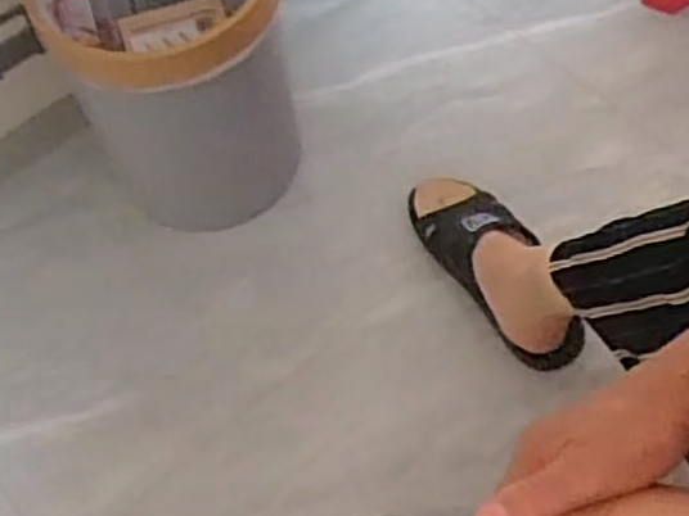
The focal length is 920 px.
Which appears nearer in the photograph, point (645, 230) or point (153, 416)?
point (645, 230)

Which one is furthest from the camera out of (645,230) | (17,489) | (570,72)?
(570,72)

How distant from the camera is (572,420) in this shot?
413mm

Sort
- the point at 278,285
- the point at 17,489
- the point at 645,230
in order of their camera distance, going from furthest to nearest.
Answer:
the point at 278,285, the point at 17,489, the point at 645,230

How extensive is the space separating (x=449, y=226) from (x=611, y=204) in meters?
0.20

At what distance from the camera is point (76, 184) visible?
1061 millimetres

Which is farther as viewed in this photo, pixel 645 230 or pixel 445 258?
pixel 445 258

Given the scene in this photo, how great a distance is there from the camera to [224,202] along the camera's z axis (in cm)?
104.1

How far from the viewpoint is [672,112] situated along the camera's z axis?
106.0 centimetres

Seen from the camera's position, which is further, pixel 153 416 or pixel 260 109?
pixel 260 109

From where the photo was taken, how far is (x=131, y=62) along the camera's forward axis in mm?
775

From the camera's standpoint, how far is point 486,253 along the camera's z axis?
88.8 cm

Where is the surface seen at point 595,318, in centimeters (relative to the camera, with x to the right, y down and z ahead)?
(22.1, 5.4, 80.2)

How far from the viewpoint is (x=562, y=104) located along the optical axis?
1.09 metres

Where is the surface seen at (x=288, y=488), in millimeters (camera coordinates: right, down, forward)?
(-53, 221, 887)

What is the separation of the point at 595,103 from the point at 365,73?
0.28 metres

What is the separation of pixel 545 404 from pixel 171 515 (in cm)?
38.0

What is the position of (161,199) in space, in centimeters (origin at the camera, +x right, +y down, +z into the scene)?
(-20.6, -6.6, 103.7)

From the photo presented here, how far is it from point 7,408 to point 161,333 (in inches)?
6.67

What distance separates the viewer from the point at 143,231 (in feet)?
3.39

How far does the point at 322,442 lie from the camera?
0.91 m

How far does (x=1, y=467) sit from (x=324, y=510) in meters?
0.32

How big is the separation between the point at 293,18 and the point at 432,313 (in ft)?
1.41
